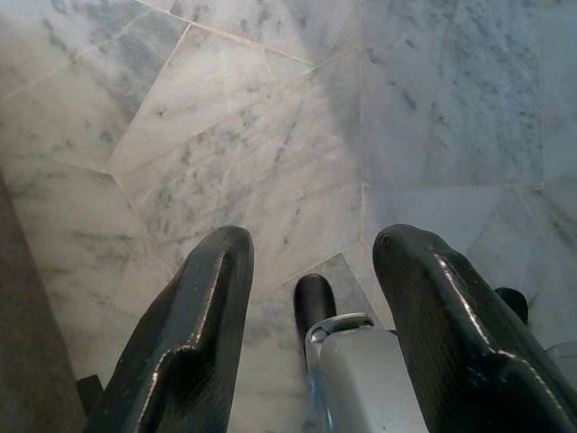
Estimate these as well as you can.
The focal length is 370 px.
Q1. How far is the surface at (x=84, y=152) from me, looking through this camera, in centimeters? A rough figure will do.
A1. The camera is 68 cm from the surface at (x=84, y=152).

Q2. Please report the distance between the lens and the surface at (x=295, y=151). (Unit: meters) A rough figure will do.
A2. Around 0.67 m.

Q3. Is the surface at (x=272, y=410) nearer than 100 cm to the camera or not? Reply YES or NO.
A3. YES

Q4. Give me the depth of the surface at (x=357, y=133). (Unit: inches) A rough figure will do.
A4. Its depth is about 26 in.

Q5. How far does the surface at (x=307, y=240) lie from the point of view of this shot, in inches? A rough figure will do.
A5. Maybe 26 in.

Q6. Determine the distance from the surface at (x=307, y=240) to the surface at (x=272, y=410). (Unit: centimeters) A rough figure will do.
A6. Just about 30 cm.

